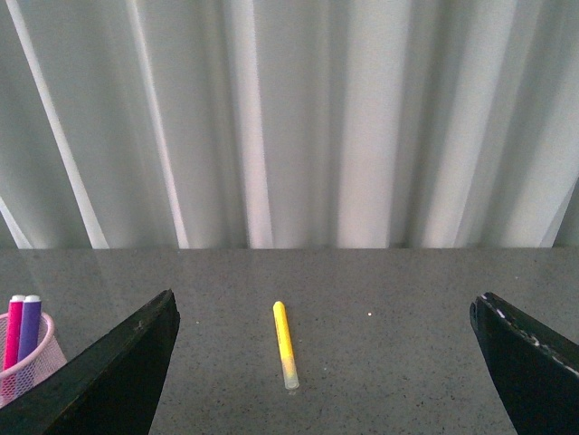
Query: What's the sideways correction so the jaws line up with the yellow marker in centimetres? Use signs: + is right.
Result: -1.3
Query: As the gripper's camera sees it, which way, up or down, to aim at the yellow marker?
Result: down
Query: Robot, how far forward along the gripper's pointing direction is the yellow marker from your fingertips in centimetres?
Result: 22.1
